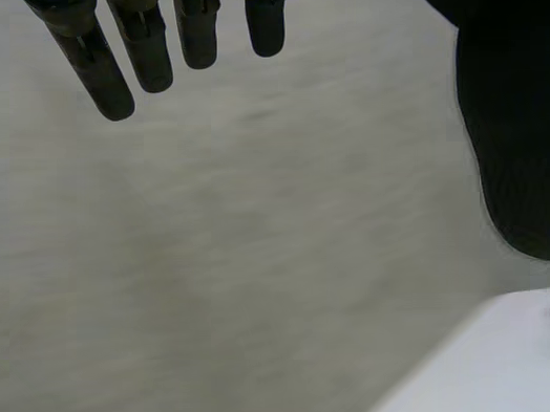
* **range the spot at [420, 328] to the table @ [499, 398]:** 23.3 centimeters
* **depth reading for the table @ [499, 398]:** 55.9 centimeters
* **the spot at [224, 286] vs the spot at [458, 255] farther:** the spot at [458, 255]
